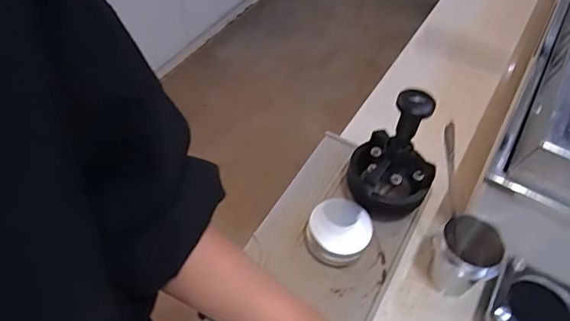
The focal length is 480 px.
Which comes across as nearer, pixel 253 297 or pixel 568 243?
pixel 253 297

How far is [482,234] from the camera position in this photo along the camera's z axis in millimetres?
450

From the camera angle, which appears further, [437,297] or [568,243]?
[437,297]

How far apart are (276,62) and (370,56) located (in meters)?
0.360

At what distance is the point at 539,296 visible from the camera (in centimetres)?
46.2

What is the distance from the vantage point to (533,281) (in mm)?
459

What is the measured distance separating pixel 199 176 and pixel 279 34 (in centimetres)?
165.4

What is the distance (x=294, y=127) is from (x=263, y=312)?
148.5 centimetres

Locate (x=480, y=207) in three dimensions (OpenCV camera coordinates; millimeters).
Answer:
(183, 44, 449)

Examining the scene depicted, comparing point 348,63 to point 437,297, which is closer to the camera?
point 437,297

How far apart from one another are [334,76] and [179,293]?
154.8 centimetres

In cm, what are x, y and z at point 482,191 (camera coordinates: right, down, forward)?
(18.0, 2.8, 43.7)

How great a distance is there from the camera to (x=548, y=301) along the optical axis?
459 millimetres

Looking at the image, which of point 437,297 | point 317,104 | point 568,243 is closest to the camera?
point 568,243

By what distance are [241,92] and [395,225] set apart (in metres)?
1.437

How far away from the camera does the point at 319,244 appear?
46.6 cm

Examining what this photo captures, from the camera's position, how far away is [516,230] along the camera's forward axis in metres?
0.445

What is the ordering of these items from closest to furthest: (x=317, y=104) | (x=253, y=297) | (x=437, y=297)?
(x=253, y=297)
(x=437, y=297)
(x=317, y=104)

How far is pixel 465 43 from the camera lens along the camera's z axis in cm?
73.7

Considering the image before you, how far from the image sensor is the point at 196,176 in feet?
1.179

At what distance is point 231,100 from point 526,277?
4.981 feet

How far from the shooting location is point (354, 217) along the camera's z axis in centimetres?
48.4

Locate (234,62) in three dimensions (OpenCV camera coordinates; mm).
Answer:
(-202, -391, 1913)
